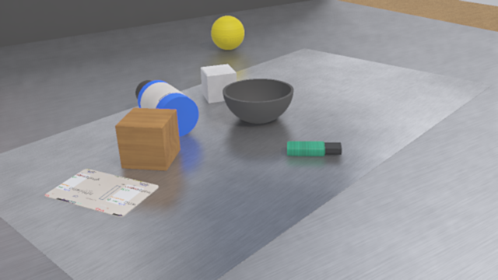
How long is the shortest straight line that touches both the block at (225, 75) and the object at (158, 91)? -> 4.7 centimetres.
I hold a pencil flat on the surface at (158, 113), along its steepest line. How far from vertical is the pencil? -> 90 deg.
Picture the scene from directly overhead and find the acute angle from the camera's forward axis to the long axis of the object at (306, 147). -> 84 deg.
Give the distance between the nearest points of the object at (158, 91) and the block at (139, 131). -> 1.9 centimetres.
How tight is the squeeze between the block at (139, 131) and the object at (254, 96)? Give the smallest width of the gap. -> 7.5 centimetres.
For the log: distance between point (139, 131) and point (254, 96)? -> 18.9 centimetres.
